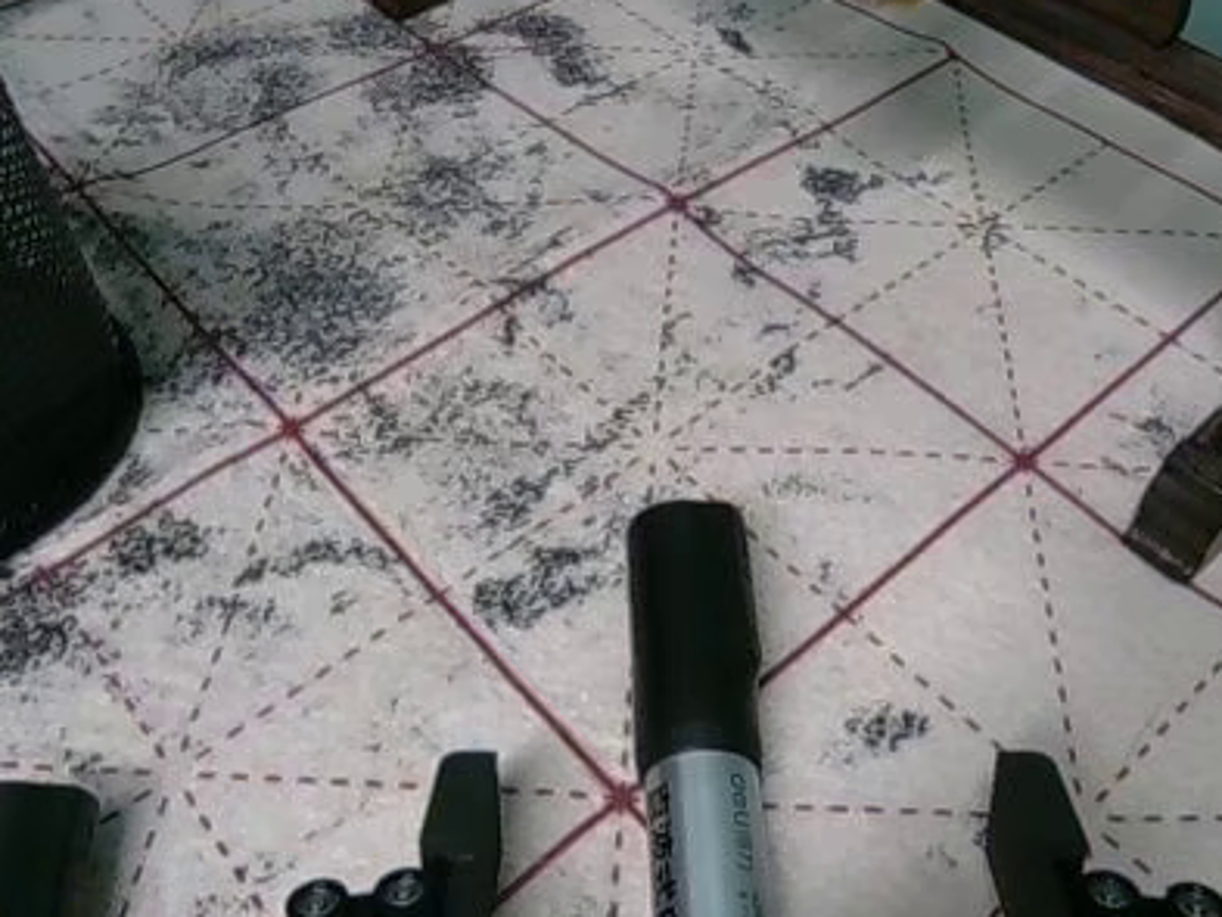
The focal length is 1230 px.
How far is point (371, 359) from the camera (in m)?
0.251
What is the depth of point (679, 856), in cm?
16.6
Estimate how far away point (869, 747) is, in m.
0.194
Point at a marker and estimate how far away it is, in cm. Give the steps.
Pixel: (691, 620)
Opposite edges: (641, 773), (759, 767)
Span in the image = √((759 - 641)² + (773 - 767)²) = 118 px
Actual span ≈ 1.7 cm
Distance = focal length × actual span / span in the image = 1230 × 1.7 / 118 = 17.7 cm
